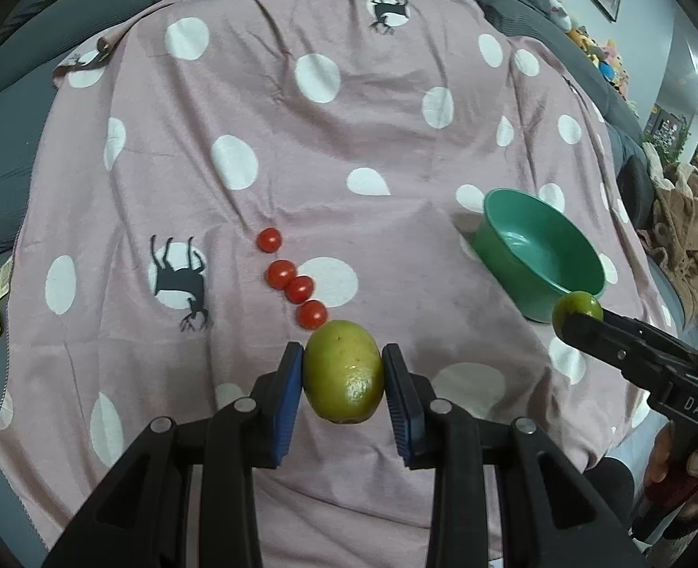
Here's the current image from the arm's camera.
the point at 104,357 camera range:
0.181 metres
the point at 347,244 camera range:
0.351 metres
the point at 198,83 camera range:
0.253 metres
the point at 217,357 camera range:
0.204 metres
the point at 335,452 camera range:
0.172 metres
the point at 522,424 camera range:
0.065 metres
